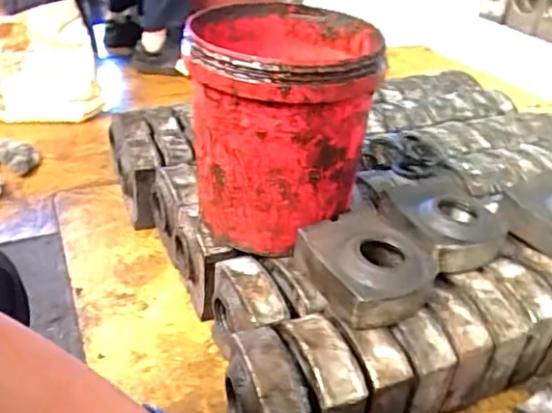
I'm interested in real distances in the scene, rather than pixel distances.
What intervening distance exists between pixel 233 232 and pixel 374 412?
1.183ft

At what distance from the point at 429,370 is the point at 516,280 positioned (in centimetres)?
26.3

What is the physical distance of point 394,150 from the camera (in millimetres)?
1314

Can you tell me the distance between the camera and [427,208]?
0.98m

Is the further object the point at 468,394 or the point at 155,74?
the point at 155,74

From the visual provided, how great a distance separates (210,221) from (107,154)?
77.0 centimetres

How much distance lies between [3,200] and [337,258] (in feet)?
3.09

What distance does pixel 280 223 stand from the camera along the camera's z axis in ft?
2.96

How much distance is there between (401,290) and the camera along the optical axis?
785 millimetres

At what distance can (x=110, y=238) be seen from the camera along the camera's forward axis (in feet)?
4.14

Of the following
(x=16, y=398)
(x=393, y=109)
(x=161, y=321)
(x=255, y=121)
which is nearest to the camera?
(x=16, y=398)

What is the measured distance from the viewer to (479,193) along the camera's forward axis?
1.21m

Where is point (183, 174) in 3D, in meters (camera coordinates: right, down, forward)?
(-0.197, -0.069, 1.168)

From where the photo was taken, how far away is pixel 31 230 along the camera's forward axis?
1.34 meters

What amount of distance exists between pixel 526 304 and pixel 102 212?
960 millimetres

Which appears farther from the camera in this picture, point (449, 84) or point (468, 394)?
point (449, 84)

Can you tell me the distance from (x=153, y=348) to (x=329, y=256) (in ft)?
1.27

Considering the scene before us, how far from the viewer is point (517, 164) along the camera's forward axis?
134.4 cm

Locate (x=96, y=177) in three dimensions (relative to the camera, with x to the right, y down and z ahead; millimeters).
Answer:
(-495, -81, 1515)

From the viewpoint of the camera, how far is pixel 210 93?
0.80 m

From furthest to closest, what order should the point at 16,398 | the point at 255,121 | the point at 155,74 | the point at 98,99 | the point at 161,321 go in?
the point at 155,74 → the point at 98,99 → the point at 161,321 → the point at 255,121 → the point at 16,398

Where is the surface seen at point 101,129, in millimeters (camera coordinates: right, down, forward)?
(-544, -239, 1709)
